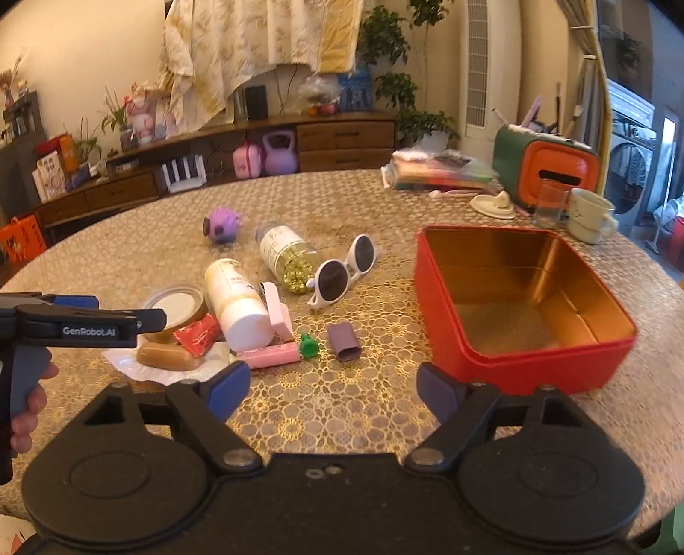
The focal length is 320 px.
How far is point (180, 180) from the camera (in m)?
1.71
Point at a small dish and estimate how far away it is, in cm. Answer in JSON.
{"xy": [494, 203], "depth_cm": 51.8}
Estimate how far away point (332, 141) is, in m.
1.51
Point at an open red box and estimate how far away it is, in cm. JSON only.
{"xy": [526, 308], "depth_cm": 30.8}
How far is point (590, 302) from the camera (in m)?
0.26
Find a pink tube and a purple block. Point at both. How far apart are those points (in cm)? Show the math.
Pink tube: at (269, 357), depth: about 25.7 cm
Purple block: at (344, 340), depth: about 26.6 cm
Gap in the image plane: about 6.4 cm
Depth gap = 26.6 - 25.7 = 0.9 cm
Total distance = sqrt(gap in the image plane^2 + depth gap^2) = sqrt(6.4^2 + 0.9^2) = 6.5 cm
